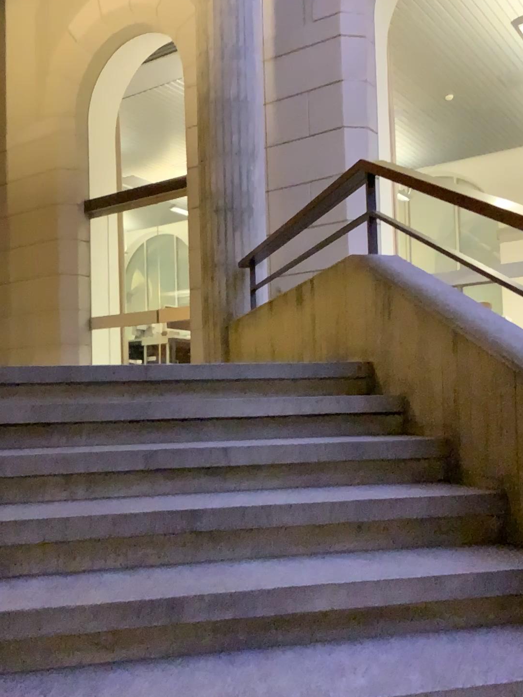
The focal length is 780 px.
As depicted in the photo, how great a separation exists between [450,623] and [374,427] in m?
1.04

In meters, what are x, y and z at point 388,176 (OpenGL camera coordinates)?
(0.53, 0.72, -3.28)

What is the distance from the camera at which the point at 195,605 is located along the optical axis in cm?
184

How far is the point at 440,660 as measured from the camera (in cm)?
174

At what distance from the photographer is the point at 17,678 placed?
164 cm

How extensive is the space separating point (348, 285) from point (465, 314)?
99 cm

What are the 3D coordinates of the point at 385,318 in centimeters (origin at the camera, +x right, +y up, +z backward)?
(51, 13, -326)

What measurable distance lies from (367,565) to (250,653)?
15.3 inches

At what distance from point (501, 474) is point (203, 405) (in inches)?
44.6

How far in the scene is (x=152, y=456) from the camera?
8.12 feet

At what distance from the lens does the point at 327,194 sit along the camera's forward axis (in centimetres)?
413

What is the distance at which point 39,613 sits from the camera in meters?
1.73

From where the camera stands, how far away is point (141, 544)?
2.16m

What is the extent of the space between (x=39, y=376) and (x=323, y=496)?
135 cm

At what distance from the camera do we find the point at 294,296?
444 centimetres

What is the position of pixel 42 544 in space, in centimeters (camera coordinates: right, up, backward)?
(-59, -53, -208)

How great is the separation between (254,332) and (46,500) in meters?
2.75

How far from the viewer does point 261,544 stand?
2216 millimetres
